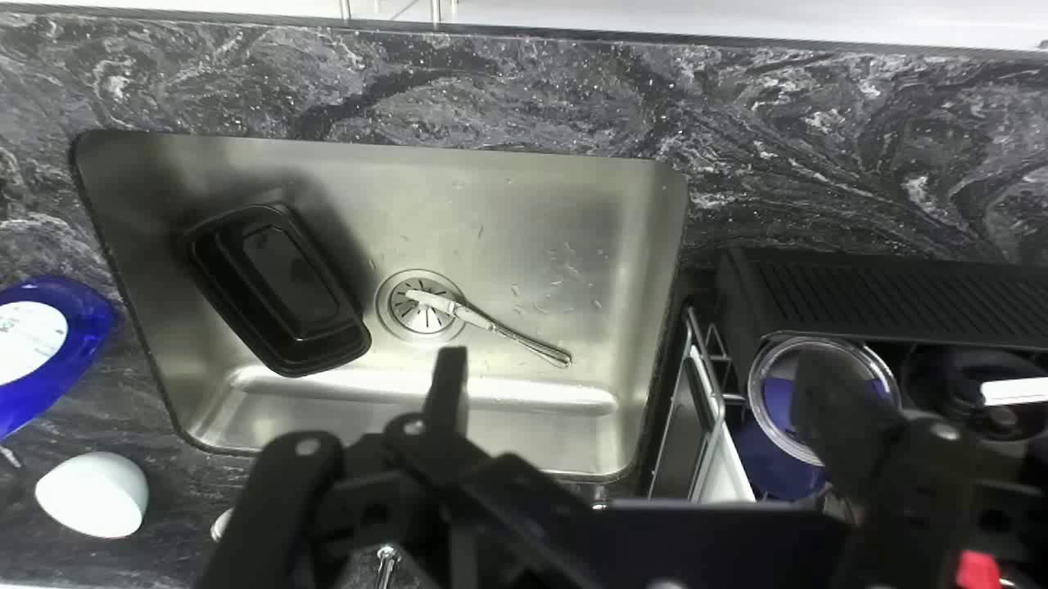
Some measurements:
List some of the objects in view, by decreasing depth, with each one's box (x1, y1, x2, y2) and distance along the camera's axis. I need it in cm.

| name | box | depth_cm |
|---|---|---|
| silver butter knife | [405, 290, 571, 368] | 78.3 |
| black plastic tray | [177, 203, 371, 376] | 71.9 |
| stainless steel sink | [75, 132, 686, 479] | 70.0 |
| blue dish soap bottle | [0, 277, 116, 439] | 53.2 |
| blue bowl | [734, 419, 826, 501] | 40.5 |

